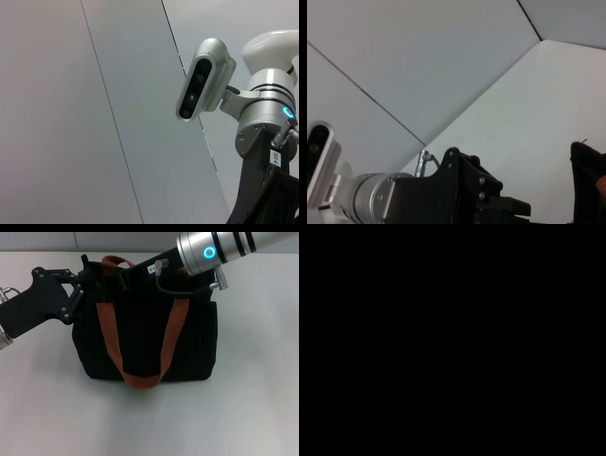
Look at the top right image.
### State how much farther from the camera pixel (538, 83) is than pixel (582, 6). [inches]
3.3 inches.

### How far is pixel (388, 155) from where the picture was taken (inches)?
Around 27.3 inches.

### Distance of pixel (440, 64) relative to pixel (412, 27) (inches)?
Roughly 4.1 inches in a straight line.

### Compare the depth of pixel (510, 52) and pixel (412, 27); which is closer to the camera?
Closer: pixel (412, 27)

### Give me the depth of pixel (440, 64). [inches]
Close to 25.8 inches.

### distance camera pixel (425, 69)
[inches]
It's 25.5 inches away.

